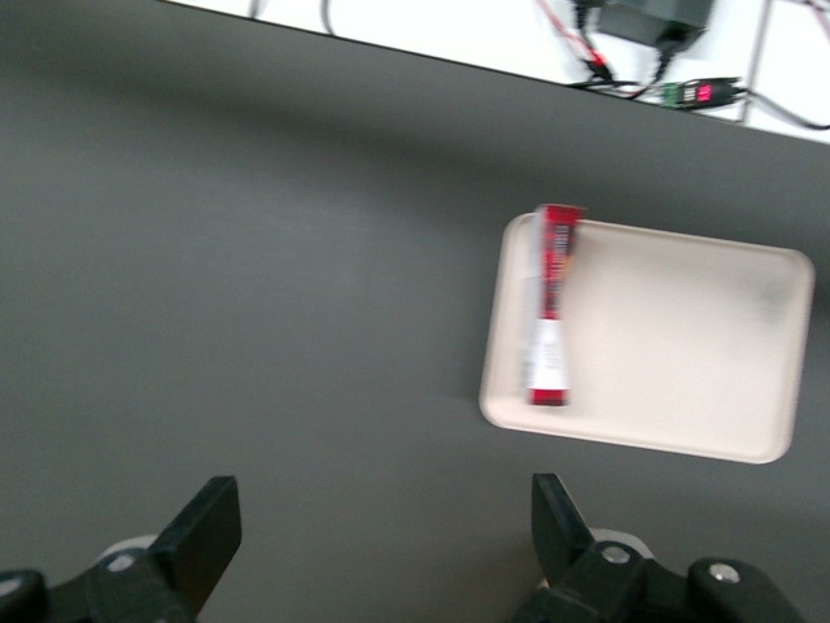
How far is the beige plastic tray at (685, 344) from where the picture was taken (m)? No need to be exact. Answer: 0.62 m
